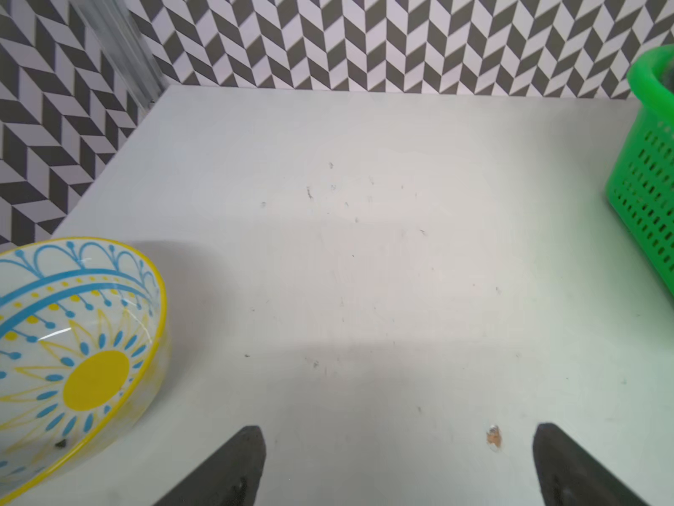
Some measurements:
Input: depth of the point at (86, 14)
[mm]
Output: 348 millimeters
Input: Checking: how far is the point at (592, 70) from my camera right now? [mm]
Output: 356 millimeters
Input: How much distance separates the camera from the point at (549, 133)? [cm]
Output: 32.0 centimeters
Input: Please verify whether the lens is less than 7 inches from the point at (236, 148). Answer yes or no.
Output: no
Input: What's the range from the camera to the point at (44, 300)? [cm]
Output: 19.1 centimeters
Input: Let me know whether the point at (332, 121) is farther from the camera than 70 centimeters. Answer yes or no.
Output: no
